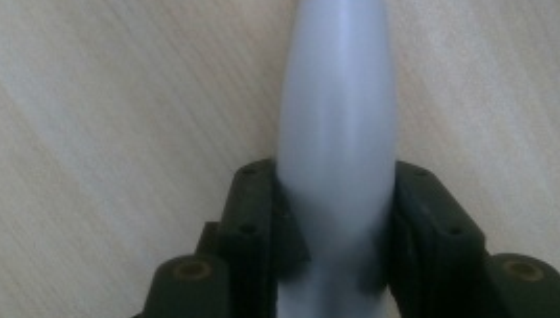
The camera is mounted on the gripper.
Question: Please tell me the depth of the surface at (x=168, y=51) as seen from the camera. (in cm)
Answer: It's 10.6 cm away.

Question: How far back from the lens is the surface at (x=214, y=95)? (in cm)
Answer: 10.8 cm, roughly.

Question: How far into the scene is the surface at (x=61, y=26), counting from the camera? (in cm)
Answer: It's 10.4 cm away.

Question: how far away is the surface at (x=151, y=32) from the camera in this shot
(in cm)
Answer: Roughly 10.5 cm from the viewpoint.

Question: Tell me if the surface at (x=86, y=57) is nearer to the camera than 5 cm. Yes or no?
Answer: No.

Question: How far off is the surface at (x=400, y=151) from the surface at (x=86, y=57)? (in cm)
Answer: Close to 7.7 cm.

